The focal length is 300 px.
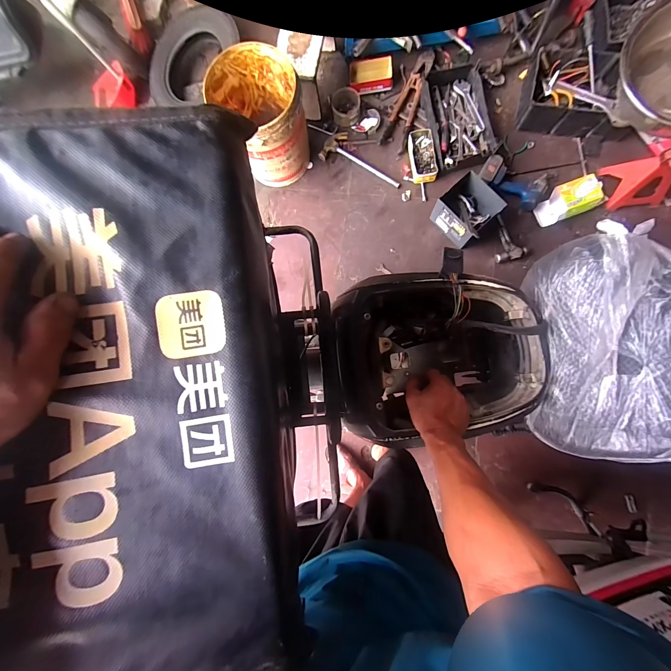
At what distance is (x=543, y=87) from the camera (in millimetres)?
1153

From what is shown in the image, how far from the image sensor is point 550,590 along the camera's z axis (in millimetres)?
216

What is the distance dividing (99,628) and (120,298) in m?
0.229

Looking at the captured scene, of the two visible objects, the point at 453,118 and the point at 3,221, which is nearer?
the point at 3,221

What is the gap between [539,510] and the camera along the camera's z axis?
3.471 feet

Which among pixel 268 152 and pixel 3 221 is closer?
pixel 3 221

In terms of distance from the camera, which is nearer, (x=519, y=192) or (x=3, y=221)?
(x=3, y=221)

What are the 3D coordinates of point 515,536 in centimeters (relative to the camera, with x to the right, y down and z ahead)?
(15.5, 17.2, 25.8)

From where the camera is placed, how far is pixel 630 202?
1.093 metres

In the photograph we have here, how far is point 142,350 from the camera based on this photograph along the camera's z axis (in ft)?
0.742

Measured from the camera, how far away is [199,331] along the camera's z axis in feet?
0.755

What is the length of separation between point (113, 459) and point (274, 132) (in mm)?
1075

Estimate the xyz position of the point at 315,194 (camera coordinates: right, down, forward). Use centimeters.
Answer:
(-8.7, -60.0, 128.4)

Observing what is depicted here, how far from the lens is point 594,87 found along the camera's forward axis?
44.82 inches

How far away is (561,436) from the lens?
521mm

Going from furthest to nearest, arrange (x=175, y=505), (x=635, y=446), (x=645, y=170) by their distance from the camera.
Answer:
(x=645, y=170) → (x=635, y=446) → (x=175, y=505)

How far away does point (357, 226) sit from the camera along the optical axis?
124.3 cm

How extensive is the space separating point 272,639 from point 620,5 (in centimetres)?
211.0

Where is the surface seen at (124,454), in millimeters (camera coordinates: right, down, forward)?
(-152, 86, 217)

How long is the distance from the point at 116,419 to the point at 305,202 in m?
1.239

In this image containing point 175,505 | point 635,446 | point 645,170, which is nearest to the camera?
point 175,505

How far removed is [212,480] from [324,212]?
1225mm

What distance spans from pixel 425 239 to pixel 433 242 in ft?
0.106
